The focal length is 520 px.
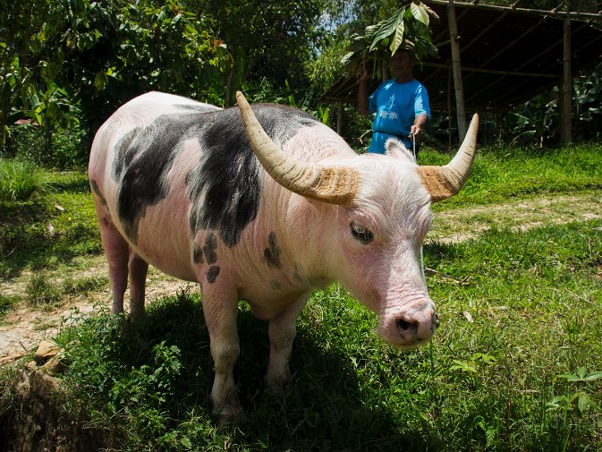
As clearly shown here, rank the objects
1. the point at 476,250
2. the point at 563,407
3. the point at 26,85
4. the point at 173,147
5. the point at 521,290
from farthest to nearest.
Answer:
the point at 26,85, the point at 476,250, the point at 521,290, the point at 173,147, the point at 563,407

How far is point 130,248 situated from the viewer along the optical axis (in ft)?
12.0

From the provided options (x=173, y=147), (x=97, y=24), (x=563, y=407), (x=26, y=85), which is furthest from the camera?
(x=97, y=24)

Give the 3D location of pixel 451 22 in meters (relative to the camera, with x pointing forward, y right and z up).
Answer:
(8.22, 2.39, 3.22)

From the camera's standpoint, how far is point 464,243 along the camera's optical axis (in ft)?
16.3

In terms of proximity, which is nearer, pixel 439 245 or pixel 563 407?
pixel 563 407

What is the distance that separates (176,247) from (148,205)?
0.29 metres

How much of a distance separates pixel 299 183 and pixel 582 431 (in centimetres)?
167

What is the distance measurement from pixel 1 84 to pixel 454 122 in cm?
1203

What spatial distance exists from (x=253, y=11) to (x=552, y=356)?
33.9 feet

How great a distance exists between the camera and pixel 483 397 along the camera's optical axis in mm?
2577

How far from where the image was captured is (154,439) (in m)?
2.54

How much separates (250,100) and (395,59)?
846 centimetres

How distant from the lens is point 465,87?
11916 millimetres

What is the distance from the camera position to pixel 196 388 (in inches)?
110

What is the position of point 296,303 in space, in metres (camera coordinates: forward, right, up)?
(2.80, -0.02, -0.42)

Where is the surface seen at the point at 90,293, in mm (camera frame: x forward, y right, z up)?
(4687, -1891, -604)

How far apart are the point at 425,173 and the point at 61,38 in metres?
6.52

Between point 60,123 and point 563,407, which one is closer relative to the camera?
point 563,407

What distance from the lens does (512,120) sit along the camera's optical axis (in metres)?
14.3

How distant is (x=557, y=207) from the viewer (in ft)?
21.8

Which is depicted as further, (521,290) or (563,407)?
(521,290)

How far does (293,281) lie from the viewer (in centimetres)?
244
